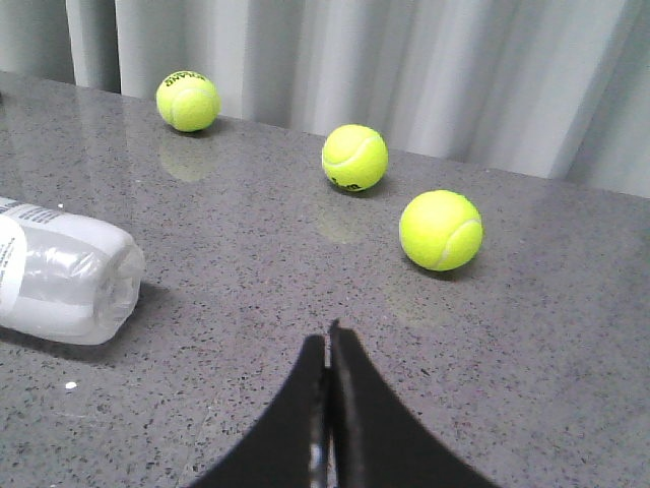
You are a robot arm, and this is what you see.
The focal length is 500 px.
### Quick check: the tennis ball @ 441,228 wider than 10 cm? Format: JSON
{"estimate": false}

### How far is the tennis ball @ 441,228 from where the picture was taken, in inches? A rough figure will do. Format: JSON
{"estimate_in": 15}

